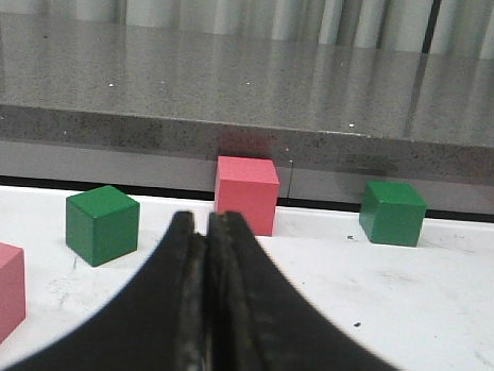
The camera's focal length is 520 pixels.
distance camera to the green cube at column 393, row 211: 20.8 inches.
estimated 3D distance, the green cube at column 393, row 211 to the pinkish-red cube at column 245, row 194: 6.0 inches.
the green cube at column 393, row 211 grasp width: 2.5 inches.
